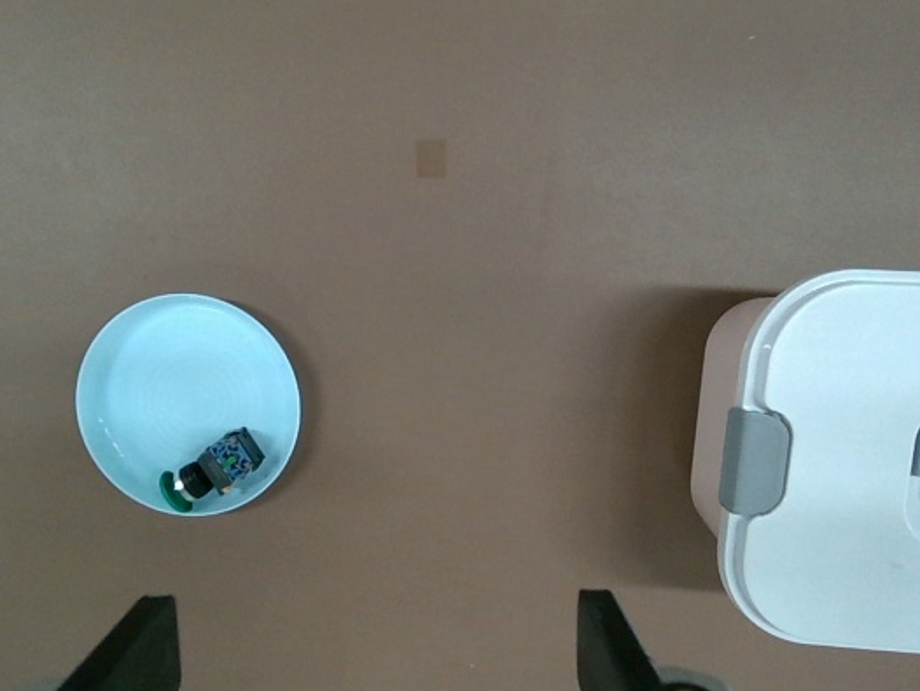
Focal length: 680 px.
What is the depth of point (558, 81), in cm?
52.7
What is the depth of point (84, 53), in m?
0.534
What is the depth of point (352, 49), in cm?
52.8
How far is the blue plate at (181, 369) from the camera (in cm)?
57.6
